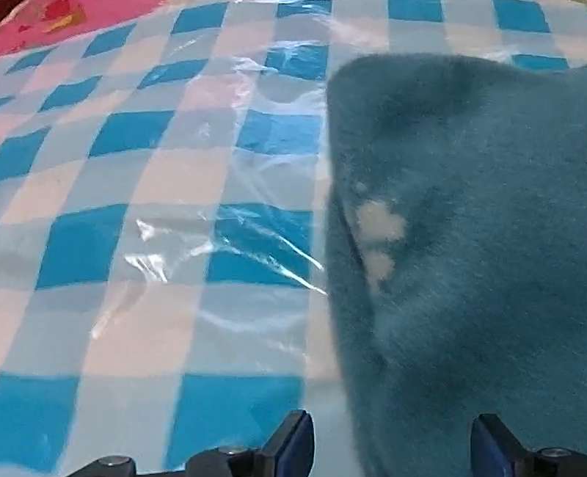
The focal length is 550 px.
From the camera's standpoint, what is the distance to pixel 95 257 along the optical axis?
0.29m

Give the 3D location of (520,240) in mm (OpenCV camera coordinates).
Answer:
(86, 0, 196)

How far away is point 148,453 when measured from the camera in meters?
0.21

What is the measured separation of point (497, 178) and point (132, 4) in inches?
24.76

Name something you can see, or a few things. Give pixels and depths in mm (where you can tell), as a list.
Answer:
- clear plastic sheet (208, 244)
- folded teal fleece garment (569, 257): 190 mm
- bed (17, 244): 315 mm

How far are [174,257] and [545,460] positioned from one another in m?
0.23

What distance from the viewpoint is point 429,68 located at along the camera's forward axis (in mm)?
281

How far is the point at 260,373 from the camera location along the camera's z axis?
0.23m

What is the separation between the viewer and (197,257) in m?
0.28

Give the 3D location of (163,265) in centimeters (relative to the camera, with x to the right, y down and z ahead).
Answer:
(-6.8, 1.3, 28.2)

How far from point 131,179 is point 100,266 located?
6.9 centimetres

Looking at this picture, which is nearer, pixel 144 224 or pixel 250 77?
pixel 144 224

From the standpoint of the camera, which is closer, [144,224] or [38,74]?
[144,224]

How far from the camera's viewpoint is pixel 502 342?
0.17 meters

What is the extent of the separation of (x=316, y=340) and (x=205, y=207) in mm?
110

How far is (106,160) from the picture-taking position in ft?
1.17

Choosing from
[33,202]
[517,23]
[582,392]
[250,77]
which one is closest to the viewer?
[582,392]

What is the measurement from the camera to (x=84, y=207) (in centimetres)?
32.3
